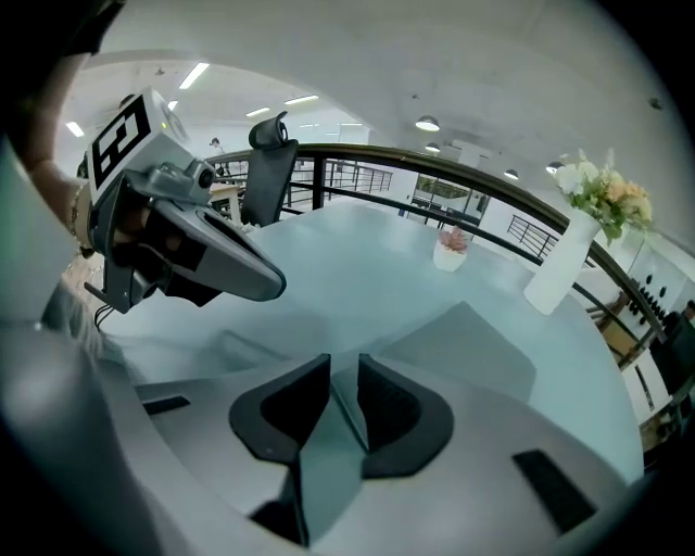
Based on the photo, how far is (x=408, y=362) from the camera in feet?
0.462

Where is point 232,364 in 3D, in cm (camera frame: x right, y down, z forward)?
(-10.7, 8.4, 12.2)

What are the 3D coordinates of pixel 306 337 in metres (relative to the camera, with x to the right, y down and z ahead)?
(-0.043, 0.065, 0.160)

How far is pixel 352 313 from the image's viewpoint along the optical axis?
19.3 cm

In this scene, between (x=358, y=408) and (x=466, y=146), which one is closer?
(x=358, y=408)

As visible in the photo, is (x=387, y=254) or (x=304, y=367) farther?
(x=387, y=254)

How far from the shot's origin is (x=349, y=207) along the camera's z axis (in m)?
0.588

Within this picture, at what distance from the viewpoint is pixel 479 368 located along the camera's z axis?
133 mm

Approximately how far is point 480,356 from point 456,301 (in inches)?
4.06

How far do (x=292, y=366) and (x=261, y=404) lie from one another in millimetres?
39

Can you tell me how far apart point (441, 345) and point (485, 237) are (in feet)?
2.353

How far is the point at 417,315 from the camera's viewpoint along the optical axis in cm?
20.1

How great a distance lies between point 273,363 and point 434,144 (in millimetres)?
6141

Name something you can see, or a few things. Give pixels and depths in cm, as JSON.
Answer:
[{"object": "notebook", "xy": [466, 349], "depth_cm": 15.3}]

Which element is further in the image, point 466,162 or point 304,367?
point 466,162

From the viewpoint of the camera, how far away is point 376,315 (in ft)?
0.641

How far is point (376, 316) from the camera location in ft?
0.635

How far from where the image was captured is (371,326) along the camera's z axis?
18.1 cm
